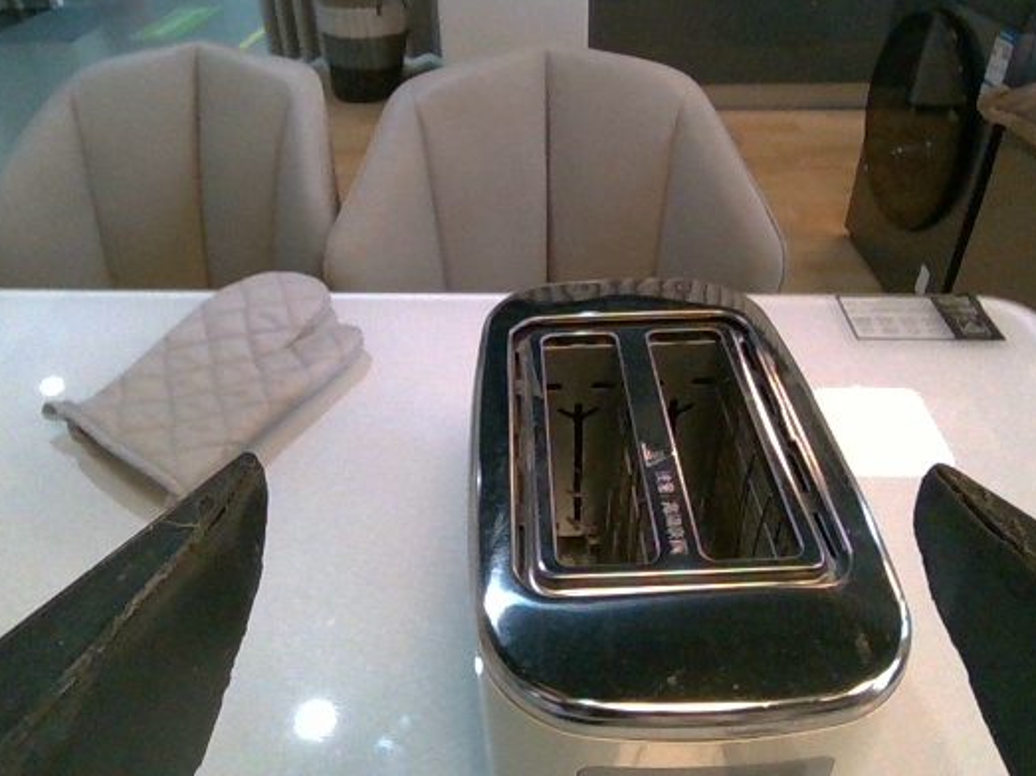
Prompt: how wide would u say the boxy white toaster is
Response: about 153 millimetres

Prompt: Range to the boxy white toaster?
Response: about 250 millimetres

